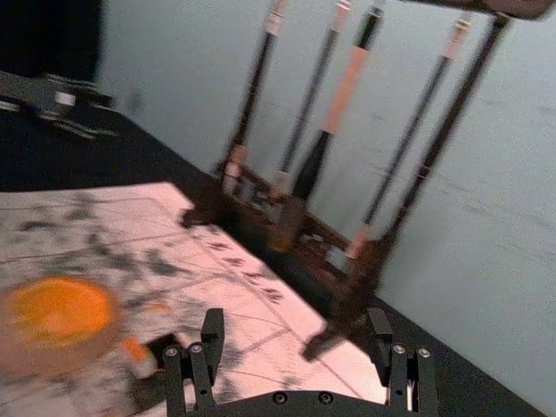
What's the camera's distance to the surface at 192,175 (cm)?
66 cm
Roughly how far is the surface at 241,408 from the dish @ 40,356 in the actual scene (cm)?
22 cm
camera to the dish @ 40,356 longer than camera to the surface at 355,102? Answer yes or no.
no
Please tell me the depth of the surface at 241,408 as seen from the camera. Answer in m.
0.10 m
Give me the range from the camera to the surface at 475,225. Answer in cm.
40 cm
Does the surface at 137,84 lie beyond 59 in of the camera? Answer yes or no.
no
